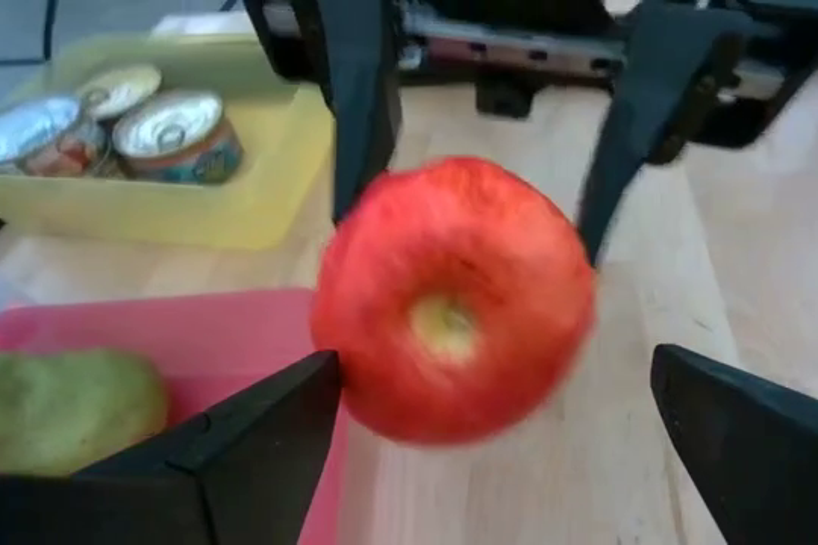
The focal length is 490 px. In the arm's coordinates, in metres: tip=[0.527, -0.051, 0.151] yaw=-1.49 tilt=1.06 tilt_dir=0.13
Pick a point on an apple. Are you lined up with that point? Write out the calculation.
Apple: pixel (453, 309)
Where the gripper would land if lowered straight down: (494, 363)
Error right in the image ≈ -0.008 m
Error up in the image ≈ 0.008 m
Image right, in the arm's axes = (cos(yaw), sin(yaw)) = (cos(-1.49), sin(-1.49)) = (0.081, -0.997)
Image up, in the arm's axes = (-sin(yaw), cos(yaw)) = (0.997, 0.081)
Move = error right × image right + error up × image up = -0.008 × (0.081, -0.997) + 0.008 × (0.997, 0.081) = (0.007, 0.009) m
Goal = tip + move = (0.527, -0.051) + (0.007, 0.009) = (0.534, -0.042) m
Length of the move = √(0.007² + 0.009²) = 0.011 m
Lined up (within 0.02 m)? 0.011 < 0.02, so yes
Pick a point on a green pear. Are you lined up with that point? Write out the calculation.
Green pear: pixel (59, 409)
Where the gripper would land if lowered straight down: (494, 363)
Error right in the image ≈ -0.193 m
Error up in the image ≈ 0.039 m, ignoring height (the point only appears below the landing spot because of the viewpoint)
Image right, in the arm's axes = (cos(yaw), sin(yaw)) = (cos(-1.49), sin(-1.49)) = (0.081, -0.997)
Image up, in the arm's axes = (-sin(yaw), cos(yaw)) = (0.997, 0.081)
Move = error right × image right + error up × image up = -0.193 × (0.081, -0.997) + 0.039 × (0.997, 0.081) = (0.023, 0.196) m
Goal = tip + move = (0.527, -0.051) + (0.023, 0.196) = (0.550, 0.145) m
Length of the move = √(0.023² + 0.196²) = 0.197 m
Lined up (within 0.02 m)? 0.197 ≥ 0.02, so no
